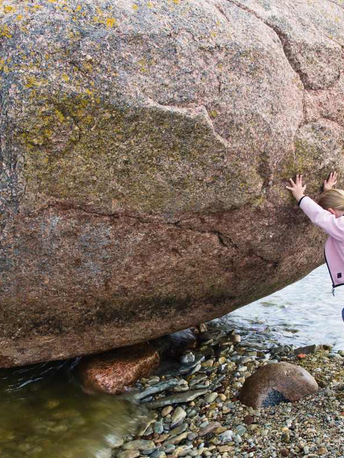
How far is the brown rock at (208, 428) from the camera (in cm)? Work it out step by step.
Edge pixels: (198, 436), (219, 422)
Physical size ≈ 15.9 cm
Size in the image = √((219 - 198)² + (436 - 422)²) = 25 px
Focal length ≈ 530 px
Distance from the camera = focal length × physical size / size in the image = 530 × 15.9 / 25 = 337.1 cm
